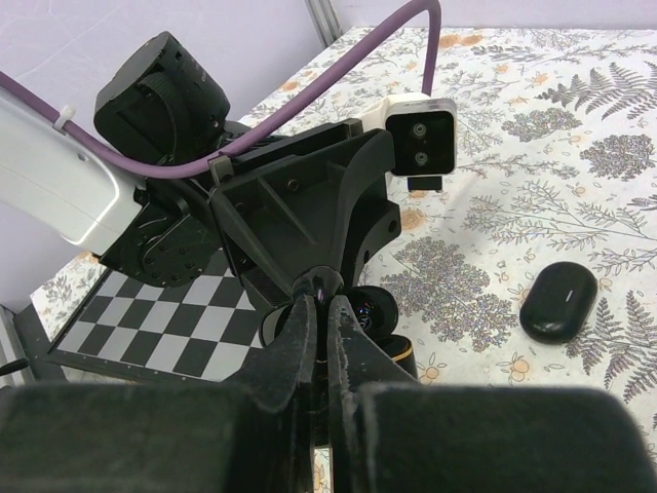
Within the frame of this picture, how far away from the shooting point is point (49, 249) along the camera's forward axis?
665 mm

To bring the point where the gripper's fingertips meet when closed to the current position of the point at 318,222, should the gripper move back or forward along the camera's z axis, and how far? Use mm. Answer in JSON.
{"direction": "forward", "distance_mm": 51}

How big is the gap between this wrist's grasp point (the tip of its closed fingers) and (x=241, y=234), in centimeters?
6.0

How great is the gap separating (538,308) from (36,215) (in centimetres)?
33.0

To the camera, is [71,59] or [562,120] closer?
[562,120]

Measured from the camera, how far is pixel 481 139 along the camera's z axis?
0.480 m

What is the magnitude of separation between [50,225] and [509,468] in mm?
303

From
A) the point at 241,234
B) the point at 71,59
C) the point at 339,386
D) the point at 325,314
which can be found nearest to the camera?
the point at 339,386

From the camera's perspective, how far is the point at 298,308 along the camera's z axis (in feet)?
0.422

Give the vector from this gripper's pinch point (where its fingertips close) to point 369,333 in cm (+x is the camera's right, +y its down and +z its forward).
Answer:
(1.7, 1.2, 1.6)

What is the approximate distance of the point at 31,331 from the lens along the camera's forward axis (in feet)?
1.918

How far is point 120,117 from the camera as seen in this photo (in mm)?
250

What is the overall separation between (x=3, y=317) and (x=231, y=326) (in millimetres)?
422

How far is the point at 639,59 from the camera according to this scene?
0.472 metres

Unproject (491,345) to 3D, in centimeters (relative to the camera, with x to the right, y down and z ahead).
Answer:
(11.9, 7.2, 32.3)

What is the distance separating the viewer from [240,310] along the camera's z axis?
412 mm

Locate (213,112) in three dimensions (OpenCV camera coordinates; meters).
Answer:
(-0.070, -0.081, 0.268)

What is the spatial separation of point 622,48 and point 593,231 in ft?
0.908

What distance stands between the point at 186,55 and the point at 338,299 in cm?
19.2

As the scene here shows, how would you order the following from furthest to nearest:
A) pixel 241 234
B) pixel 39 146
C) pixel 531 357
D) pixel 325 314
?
pixel 531 357, pixel 39 146, pixel 241 234, pixel 325 314

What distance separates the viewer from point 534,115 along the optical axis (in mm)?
475

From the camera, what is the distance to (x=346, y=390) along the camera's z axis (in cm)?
7.1

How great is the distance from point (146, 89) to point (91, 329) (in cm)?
33.6

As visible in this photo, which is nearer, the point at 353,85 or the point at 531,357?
the point at 531,357

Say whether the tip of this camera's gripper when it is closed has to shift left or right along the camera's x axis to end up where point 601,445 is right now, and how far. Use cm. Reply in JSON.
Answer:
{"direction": "right", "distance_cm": 2.1}

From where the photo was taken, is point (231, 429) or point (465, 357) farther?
point (465, 357)

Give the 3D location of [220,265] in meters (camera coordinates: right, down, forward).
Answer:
(-0.115, 0.020, 0.468)
